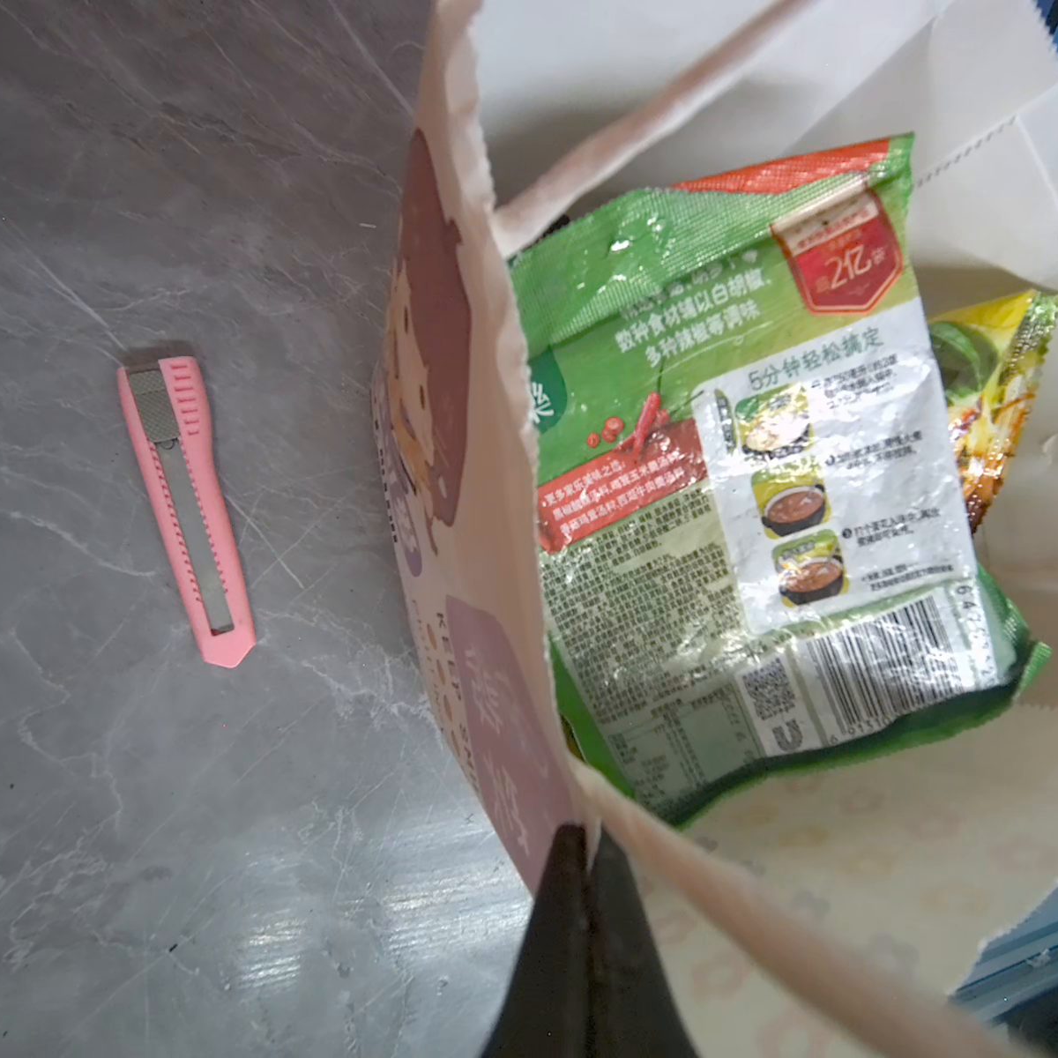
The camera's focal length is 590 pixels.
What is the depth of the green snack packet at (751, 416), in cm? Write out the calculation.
True span ≈ 14.0 cm
Edges: (704, 181), (821, 766)
Span in pixels = sqrt((821 - 704)^2 + (766 - 181)^2) = 597 px
Depth = focal length * true span / span in pixels = 590 * 14.0 / 597 = 13.8 cm
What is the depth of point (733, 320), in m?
0.14
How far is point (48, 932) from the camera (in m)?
0.27
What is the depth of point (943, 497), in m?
0.14
